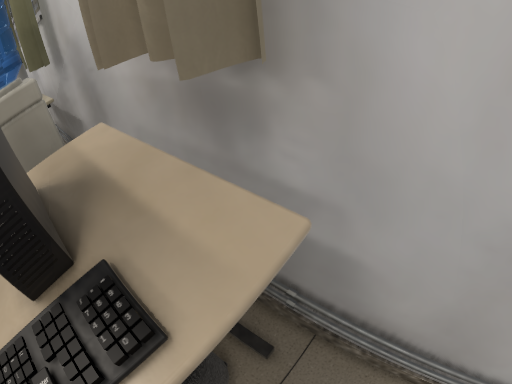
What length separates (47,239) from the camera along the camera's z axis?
0.914ft

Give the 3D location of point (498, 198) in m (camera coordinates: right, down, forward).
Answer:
(0.323, 0.009, 0.246)

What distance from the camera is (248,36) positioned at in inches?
9.81

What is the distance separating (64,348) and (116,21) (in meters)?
0.443

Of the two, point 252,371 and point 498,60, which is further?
point 252,371

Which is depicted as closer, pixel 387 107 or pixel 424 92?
pixel 424 92

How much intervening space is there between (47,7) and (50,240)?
1.280 meters

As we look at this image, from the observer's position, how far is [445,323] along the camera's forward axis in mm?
435

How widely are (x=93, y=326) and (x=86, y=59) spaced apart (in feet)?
3.147

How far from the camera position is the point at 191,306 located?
0.922 ft

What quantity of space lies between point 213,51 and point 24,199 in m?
0.302

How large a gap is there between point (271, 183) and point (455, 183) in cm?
34.7

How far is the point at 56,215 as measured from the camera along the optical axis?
0.413 meters

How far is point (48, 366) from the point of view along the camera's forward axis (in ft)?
0.645

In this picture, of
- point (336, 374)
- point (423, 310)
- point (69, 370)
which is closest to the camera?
point (69, 370)

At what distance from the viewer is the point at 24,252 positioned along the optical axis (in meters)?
0.251

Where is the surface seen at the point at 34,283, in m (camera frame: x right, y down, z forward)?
(-0.321, 0.133, 0.271)

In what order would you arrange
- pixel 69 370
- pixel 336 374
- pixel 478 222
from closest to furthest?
pixel 69 370
pixel 478 222
pixel 336 374

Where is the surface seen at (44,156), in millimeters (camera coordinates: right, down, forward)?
(-797, -134, 764)

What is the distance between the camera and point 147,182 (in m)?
0.458

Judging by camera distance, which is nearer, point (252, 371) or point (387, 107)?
point (387, 107)

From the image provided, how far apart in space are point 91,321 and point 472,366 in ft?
2.917

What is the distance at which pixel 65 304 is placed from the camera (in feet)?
0.851
